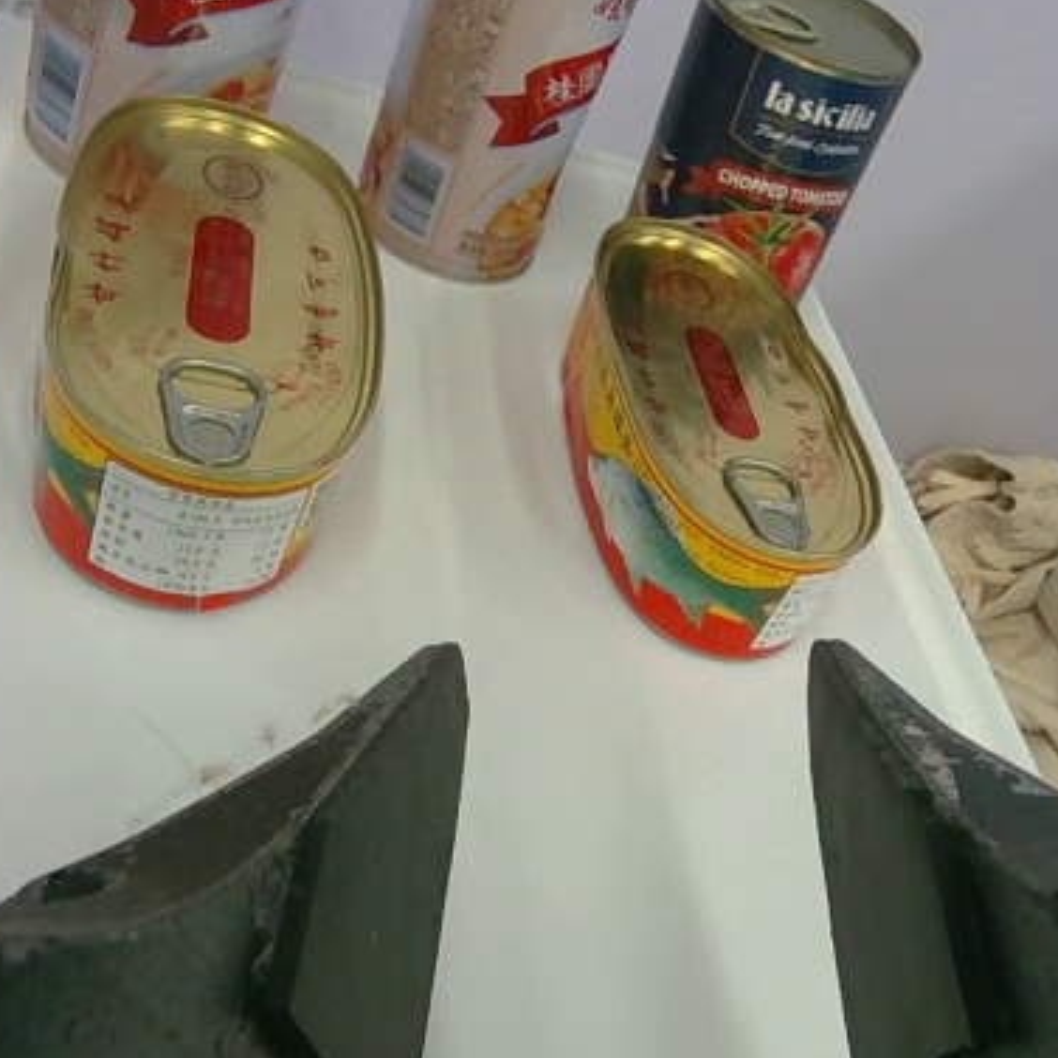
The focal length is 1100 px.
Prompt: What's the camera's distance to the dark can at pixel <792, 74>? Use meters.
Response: ~0.330m

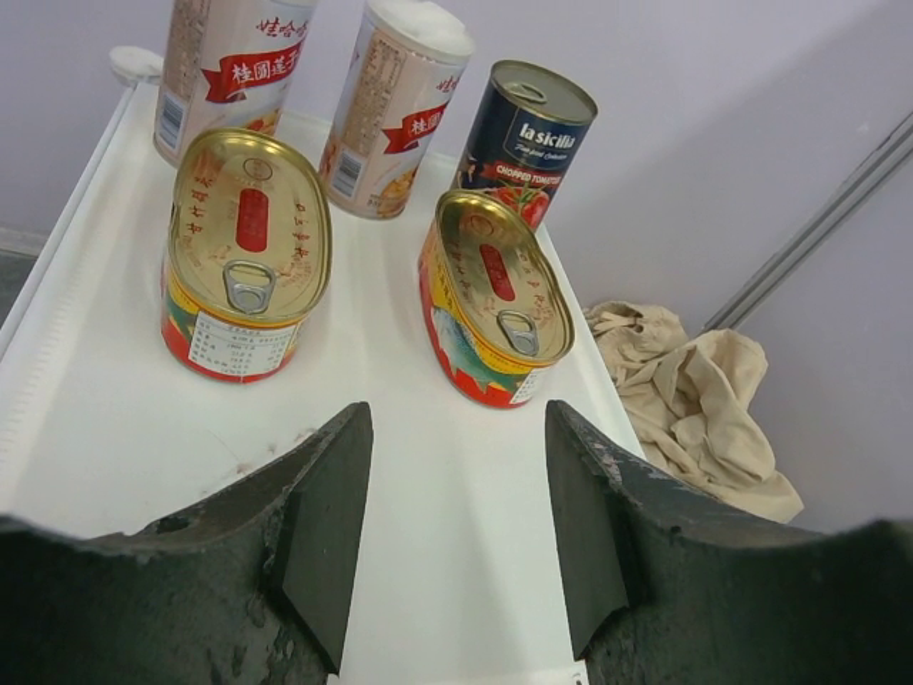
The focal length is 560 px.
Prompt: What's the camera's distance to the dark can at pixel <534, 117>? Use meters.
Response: ~0.338m

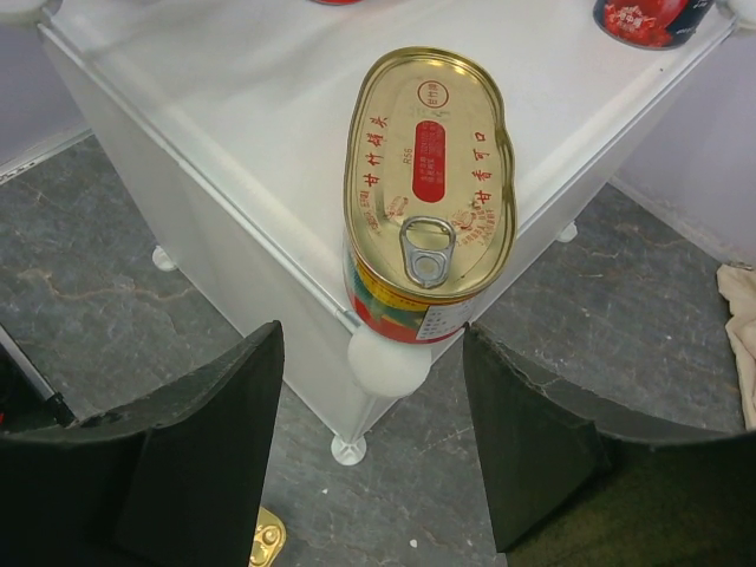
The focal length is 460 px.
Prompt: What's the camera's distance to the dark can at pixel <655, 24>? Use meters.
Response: ~0.307m

